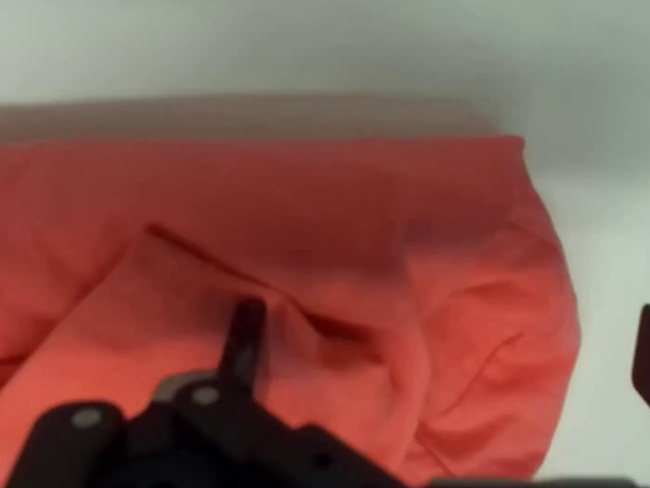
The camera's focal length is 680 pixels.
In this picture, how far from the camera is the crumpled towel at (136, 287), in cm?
15.2
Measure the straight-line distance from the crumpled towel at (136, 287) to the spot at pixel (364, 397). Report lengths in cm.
5.7
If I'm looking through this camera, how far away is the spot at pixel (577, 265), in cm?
21.2
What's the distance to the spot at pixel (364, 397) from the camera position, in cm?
15.7
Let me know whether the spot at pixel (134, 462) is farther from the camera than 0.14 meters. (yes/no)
No
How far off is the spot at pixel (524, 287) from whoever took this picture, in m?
0.166
